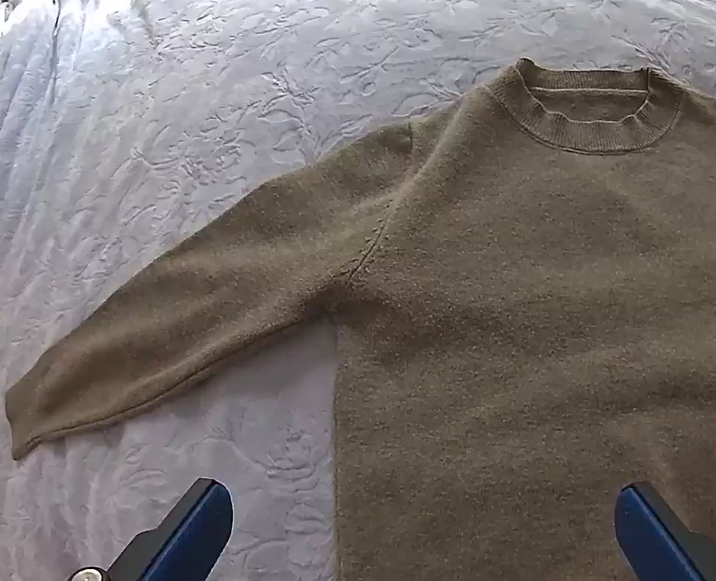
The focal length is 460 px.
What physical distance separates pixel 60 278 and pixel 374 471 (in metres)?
0.365

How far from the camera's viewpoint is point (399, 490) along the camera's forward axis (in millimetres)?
225

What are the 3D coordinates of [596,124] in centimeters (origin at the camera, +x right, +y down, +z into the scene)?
(15.8, -12.0, 27.2)

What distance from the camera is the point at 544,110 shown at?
286 mm

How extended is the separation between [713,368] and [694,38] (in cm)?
29.6

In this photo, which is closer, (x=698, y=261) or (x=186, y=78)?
(x=698, y=261)

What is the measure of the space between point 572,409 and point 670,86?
0.253 m

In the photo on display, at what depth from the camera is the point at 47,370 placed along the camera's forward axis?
359 millimetres

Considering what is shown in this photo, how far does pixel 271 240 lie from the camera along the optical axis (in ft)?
1.043

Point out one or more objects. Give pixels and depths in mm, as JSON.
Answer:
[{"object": "lilac embossed bedspread", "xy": [192, 65], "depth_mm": 448}]

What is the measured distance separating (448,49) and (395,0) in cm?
10.2

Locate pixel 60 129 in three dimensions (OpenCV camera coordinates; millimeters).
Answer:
(-409, -227, 505)

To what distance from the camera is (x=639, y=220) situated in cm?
24.2

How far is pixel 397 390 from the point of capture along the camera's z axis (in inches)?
9.79

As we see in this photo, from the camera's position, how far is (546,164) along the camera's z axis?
10.77 inches

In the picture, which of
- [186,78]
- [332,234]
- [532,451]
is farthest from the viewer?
[186,78]

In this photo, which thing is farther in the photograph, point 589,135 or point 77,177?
point 77,177

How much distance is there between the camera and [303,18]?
1.376 ft
